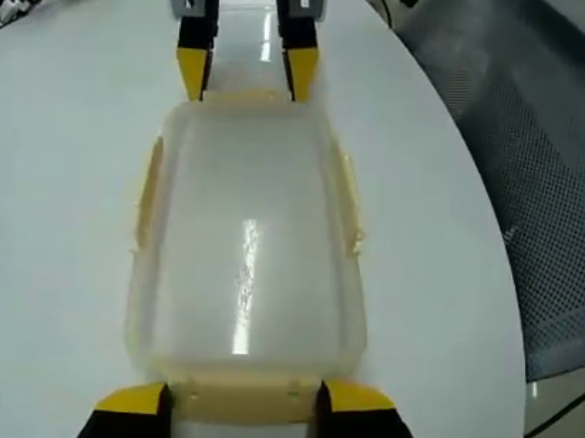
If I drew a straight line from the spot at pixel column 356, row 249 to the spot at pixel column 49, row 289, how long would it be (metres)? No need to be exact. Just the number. 0.17
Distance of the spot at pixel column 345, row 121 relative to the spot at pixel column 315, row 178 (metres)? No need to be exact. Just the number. 0.07
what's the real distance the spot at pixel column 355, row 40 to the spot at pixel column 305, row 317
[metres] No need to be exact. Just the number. 0.31
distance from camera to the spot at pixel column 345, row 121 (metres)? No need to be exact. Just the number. 0.21
